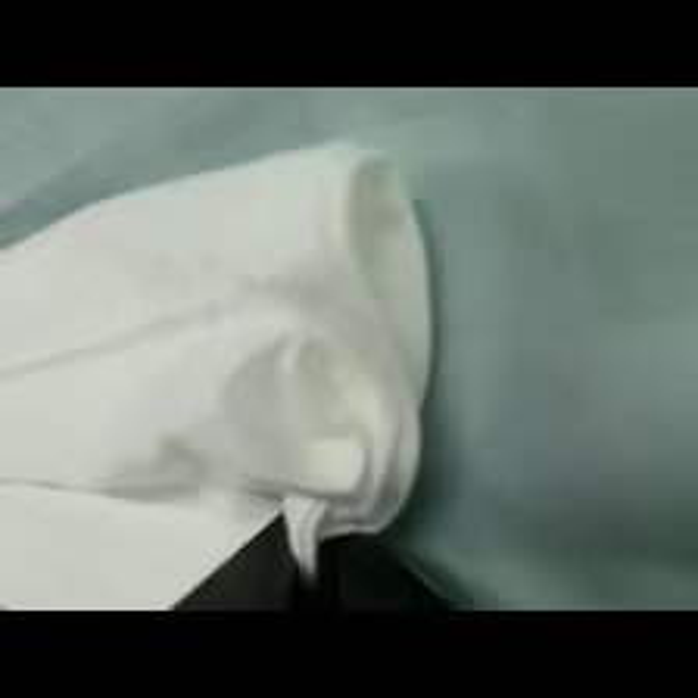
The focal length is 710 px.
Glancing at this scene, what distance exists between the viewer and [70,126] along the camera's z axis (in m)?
0.183

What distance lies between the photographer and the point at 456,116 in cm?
11.6

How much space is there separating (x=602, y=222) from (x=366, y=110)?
0.149ft

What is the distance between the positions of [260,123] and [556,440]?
3.32 inches

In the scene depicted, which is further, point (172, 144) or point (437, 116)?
point (172, 144)

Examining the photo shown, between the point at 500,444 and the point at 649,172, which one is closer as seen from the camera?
the point at 649,172

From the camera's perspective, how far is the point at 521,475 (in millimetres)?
139

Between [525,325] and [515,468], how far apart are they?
0.030m

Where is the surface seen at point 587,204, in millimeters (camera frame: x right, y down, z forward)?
(43, -28, 108)

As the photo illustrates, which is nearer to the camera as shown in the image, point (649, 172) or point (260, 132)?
point (649, 172)

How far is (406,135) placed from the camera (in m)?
0.124

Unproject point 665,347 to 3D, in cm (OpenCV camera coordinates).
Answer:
(5.6, -0.6, 11.0)

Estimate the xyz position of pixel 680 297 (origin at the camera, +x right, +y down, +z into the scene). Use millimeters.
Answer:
(56, -13, 105)

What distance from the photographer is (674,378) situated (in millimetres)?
112

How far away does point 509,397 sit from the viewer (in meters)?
0.133

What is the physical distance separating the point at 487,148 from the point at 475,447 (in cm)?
5.8

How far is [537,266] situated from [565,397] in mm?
24

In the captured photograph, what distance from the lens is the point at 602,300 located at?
11.3cm

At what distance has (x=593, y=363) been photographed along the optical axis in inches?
4.70

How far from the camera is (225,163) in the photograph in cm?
15.4
